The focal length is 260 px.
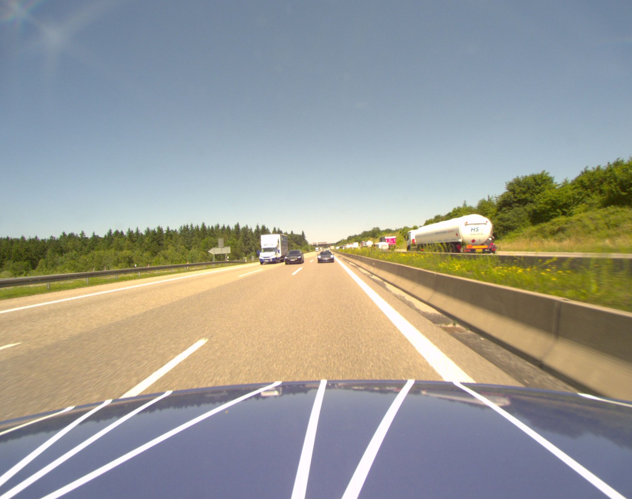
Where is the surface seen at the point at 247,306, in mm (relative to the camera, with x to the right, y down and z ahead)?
(-2036, 1723, 7756)

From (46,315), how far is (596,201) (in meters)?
45.5

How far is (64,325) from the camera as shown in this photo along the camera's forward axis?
6.54 m

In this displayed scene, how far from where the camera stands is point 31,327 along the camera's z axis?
6.54 meters

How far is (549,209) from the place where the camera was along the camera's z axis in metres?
32.3

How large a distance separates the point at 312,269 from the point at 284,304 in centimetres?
1255

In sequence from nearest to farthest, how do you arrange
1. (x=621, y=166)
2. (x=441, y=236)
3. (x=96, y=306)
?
(x=96, y=306) < (x=441, y=236) < (x=621, y=166)

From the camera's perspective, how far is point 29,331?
20.4ft

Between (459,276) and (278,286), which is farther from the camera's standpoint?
(278,286)

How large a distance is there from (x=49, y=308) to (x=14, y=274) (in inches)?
1510

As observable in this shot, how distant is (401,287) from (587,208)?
3531 cm

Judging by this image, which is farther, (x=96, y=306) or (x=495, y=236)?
(x=495, y=236)

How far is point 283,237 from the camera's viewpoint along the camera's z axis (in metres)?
36.4

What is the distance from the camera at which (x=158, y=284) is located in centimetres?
1486

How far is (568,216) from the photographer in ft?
100

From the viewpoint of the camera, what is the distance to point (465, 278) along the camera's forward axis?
5569mm

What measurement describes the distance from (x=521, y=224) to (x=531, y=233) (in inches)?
127

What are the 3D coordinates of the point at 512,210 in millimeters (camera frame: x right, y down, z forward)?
(31451, -6205, 40045)

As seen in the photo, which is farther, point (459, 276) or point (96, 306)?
point (96, 306)

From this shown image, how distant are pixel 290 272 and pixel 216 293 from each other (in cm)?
822

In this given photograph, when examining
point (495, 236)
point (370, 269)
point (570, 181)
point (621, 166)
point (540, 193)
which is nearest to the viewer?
point (370, 269)

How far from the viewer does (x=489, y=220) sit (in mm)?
18528

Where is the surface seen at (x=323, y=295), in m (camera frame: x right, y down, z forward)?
(0.29, 1.61, 8.87)
